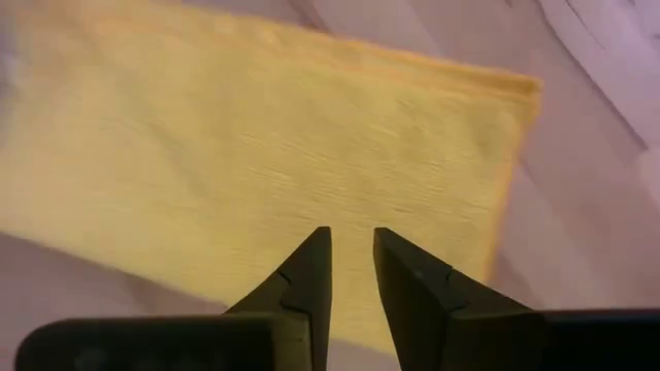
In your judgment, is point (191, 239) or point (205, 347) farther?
point (191, 239)

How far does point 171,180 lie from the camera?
19.2 centimetres

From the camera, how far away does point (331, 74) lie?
18.7 cm

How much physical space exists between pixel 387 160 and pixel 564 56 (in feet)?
0.353

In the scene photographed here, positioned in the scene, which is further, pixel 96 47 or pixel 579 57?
pixel 96 47

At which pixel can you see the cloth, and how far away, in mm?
[258, 155], 188 mm

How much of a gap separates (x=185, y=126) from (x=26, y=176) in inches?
4.13

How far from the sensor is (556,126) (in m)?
0.173

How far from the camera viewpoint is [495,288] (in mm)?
171

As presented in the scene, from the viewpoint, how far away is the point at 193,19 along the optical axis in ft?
0.650

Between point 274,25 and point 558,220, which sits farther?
point 274,25

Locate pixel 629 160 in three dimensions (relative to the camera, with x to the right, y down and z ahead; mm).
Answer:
(153, -13, 168)

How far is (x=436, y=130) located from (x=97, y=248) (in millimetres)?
204

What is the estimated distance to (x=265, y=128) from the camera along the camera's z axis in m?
0.188

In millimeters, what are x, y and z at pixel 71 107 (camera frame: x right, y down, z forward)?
(-156, -48, 202)

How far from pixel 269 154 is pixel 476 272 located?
12.7 cm

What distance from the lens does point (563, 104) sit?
0.173 m

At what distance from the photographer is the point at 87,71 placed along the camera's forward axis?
0.203m
